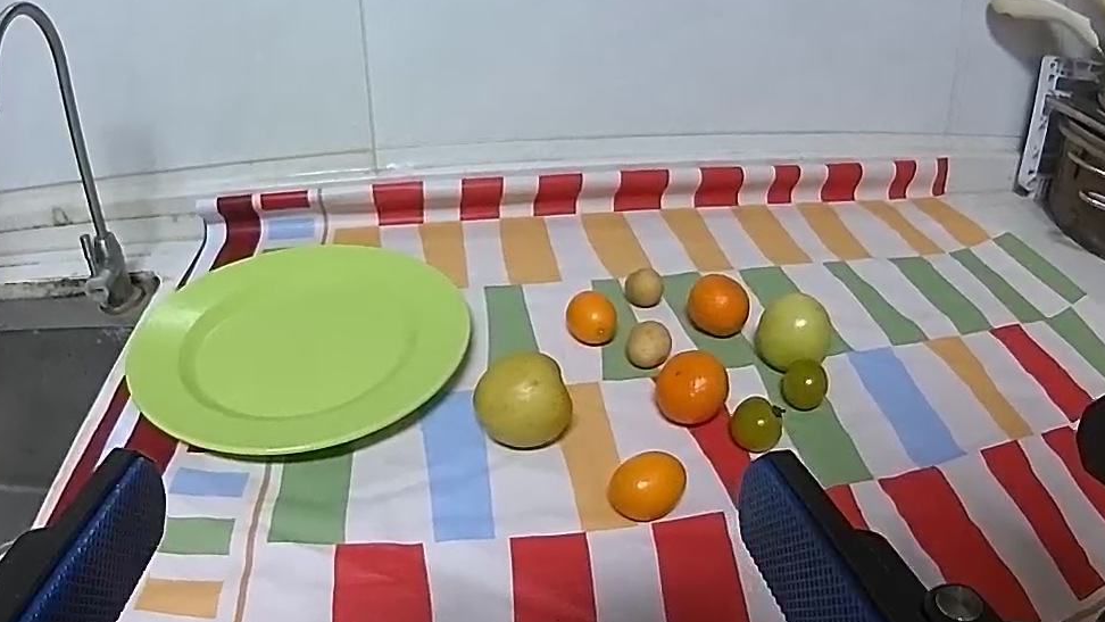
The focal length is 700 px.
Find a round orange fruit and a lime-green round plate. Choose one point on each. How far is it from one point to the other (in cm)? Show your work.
Round orange fruit: at (588, 312), depth: about 43.1 cm
Lime-green round plate: at (310, 348), depth: about 44.2 cm
Difference in the image plane: about 17.8 cm
Depth difference = 44.2 - 43.1 = 1.1 cm
Straight-line distance = sqrt(difference in the image plane^2 + depth difference^2) = sqrt(17.8^2 + 1.1^2) = 17.8 cm
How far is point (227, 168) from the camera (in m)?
0.594
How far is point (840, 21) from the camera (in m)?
0.547
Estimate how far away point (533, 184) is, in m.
0.584
